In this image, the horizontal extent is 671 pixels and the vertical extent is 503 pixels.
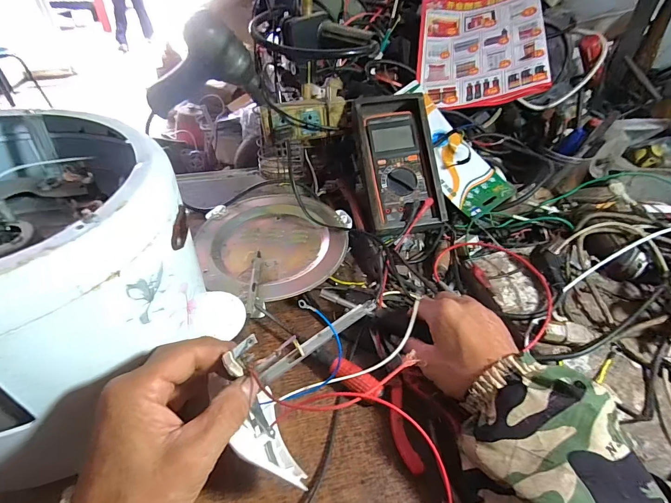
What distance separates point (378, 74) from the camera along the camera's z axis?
2.203 ft

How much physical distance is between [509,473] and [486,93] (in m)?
0.549

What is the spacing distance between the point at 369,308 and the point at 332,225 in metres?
0.234

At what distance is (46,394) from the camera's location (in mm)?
223

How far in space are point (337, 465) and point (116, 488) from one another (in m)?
0.180

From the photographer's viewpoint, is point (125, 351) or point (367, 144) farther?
point (367, 144)

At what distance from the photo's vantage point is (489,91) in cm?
58.2

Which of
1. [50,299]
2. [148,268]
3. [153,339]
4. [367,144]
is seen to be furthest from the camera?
[367,144]

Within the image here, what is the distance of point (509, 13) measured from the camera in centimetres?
64.1

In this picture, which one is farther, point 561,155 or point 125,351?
point 561,155

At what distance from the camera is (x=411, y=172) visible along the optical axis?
1.705 ft

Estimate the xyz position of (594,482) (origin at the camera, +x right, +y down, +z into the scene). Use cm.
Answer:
(17.2, 15.3, 23.5)

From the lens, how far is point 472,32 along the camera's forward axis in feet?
2.143

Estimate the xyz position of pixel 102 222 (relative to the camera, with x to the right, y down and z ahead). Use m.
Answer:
(-0.140, -0.017, 0.212)

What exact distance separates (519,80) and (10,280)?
2.173 ft

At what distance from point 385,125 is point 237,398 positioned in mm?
444

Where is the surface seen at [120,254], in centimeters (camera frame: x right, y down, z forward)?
(-13.5, 0.2, 22.1)

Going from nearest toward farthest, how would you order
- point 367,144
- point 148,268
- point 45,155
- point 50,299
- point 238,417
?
point 50,299, point 238,417, point 148,268, point 45,155, point 367,144

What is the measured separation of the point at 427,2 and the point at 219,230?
61.5 cm

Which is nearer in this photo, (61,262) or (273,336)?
(61,262)

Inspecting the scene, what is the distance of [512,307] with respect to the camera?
0.415m

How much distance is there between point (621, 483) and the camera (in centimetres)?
23.4

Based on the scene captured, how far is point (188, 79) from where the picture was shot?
49.0 cm
